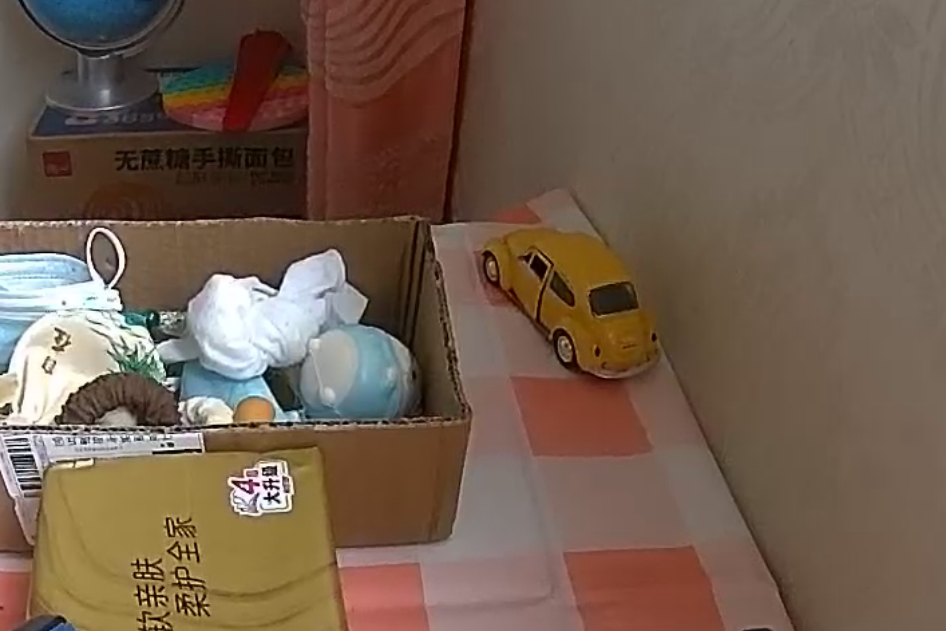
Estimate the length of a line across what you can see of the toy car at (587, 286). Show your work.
Physical size ≈ 5.4 cm
Edge pixels: (539, 331), (620, 257)
Size in pixels = √((620 - 539)² + (331 - 257)²) = 110 px
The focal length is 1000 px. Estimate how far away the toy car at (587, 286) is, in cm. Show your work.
Depth = focal length · physical size / size in pixels = 1000 · 5.4 / 110 = 49.1 cm
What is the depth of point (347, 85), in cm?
90.4
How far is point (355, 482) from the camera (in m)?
0.35
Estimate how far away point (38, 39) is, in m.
1.22
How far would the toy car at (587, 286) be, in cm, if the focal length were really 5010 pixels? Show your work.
Depth = focal length · physical size / size in pixels = 5010 · 5.4 / 110 = 245.9 cm
